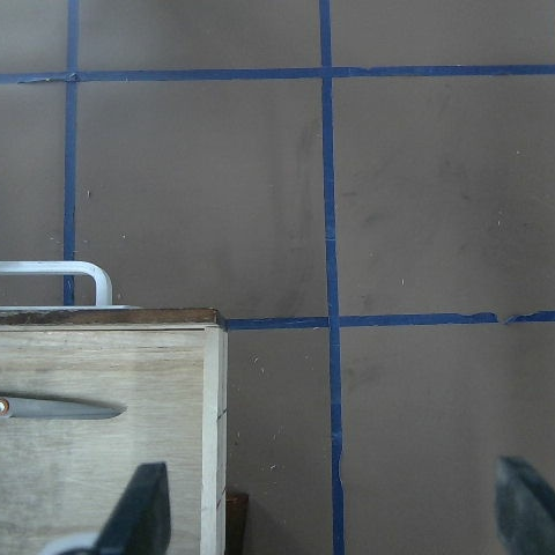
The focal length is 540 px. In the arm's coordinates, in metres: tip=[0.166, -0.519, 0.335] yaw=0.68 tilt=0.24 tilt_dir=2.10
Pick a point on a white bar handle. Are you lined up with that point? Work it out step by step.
White bar handle: at (43, 266)
Spot straight below the gripper: (292, 389)
Error right in the image ≈ -0.167 m
Error up in the image ≈ 0.095 m
Image right, in the arm's axes = (cos(yaw), sin(yaw)) = (cos(0.68), sin(0.68)) = (0.778, 0.629)
Image up, in the arm's axes = (-sin(yaw), cos(yaw)) = (-0.629, 0.778)
Move = error right × image right + error up × image up = -0.167 × (0.778, 0.629) + 0.095 × (-0.629, 0.778) = (-0.190, -0.031) m
Target = tip + move = (0.166, -0.519) + (-0.190, -0.031) = (-0.024, -0.550) m
Distance to move = √((-0.190)² + (-0.031)²) = 0.193 m
Lined up (within 0.02 m)? 0.193 ≥ 0.02, so no
